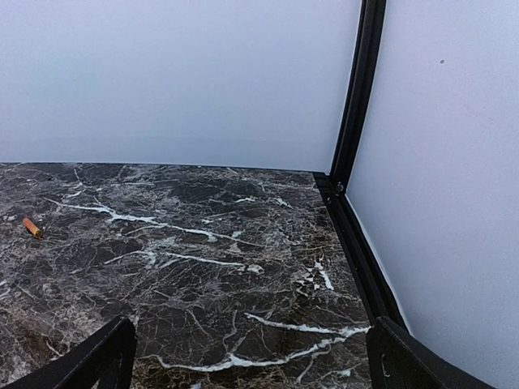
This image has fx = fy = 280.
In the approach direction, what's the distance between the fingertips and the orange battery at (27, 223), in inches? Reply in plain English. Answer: Looking down the gripper's axis, the fingertips are behind the orange battery at (27, 223) by 6.8 inches.
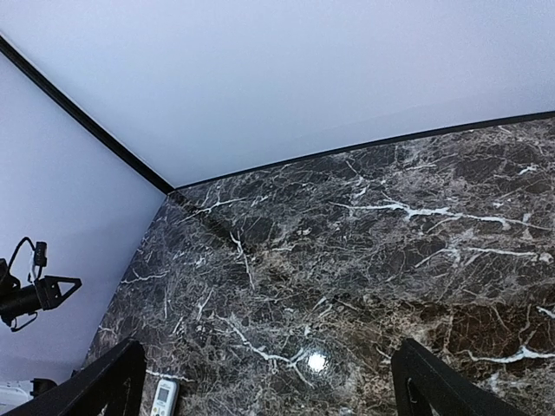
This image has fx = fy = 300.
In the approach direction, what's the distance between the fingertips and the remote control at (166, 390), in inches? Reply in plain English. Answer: Looking down the gripper's axis, the fingertips are behind the remote control at (166, 390) by 7.1 inches.
